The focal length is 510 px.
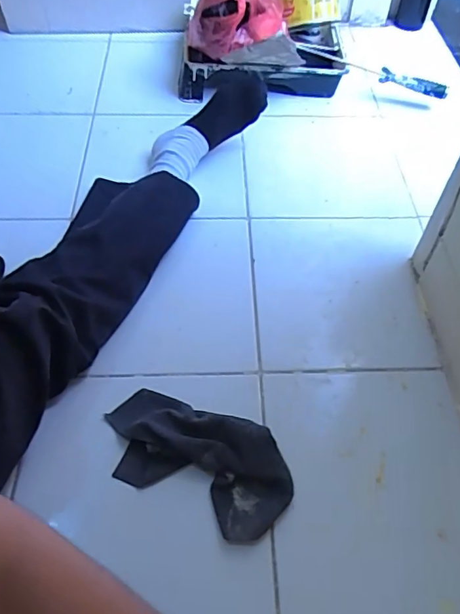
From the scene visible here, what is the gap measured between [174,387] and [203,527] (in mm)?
177

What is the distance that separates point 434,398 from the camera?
0.676 m

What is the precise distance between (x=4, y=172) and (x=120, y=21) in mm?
493

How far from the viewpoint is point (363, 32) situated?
124.8cm

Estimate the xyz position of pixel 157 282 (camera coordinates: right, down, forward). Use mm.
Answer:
(-111, -38, 779)

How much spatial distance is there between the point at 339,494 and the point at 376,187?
0.706 m

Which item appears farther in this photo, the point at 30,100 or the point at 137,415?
the point at 30,100

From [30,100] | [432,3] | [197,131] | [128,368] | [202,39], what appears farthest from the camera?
[432,3]

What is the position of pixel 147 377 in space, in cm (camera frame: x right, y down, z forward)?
(-11.0, 9.5, 68.5)

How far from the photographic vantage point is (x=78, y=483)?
0.604 m

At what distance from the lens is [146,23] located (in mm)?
1206

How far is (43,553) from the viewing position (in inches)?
11.93

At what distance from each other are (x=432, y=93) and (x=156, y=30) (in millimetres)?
664

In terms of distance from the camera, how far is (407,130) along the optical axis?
1.143 meters

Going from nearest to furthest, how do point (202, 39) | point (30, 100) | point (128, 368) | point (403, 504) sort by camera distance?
point (403, 504), point (128, 368), point (202, 39), point (30, 100)

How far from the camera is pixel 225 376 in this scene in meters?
0.688

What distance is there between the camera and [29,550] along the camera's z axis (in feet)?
0.983

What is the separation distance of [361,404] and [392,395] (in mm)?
46

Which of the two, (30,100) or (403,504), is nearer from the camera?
(403,504)

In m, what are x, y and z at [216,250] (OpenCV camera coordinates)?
(-0.022, -0.091, 0.818)

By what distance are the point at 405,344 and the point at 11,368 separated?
520 mm

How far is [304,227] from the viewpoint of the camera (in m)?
0.853

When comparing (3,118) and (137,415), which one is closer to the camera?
(137,415)
